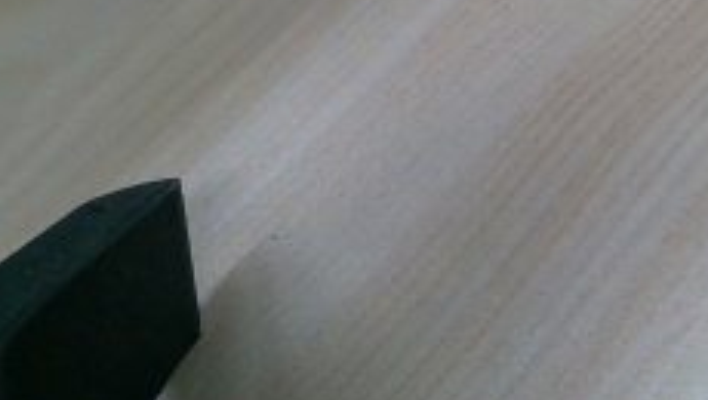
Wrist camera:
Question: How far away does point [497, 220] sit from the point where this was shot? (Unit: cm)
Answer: 14.3 cm

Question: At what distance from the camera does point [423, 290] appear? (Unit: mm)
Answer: 140 mm

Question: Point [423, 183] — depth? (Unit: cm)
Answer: 15.0 cm

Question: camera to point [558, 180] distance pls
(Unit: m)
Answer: 0.145 m

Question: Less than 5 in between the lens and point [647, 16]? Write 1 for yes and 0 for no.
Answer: 0

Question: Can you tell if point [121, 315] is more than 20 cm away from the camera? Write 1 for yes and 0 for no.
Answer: 0

